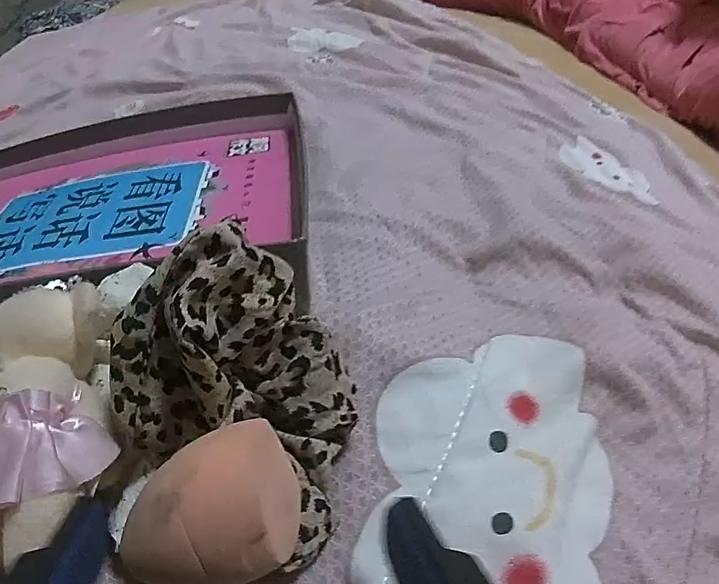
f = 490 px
the spot at (177, 194) camera range (inches): 11.7
the spot at (126, 382) camera range (inches): 4.9
the spot at (509, 49) camera range (inches): 23.2
the spot at (533, 313) camera range (inches): 8.9
the spot at (278, 522) camera range (inches): 4.3
the spot at (204, 557) camera range (inches): 3.8
depth to the spot at (175, 574) (inches): 3.9
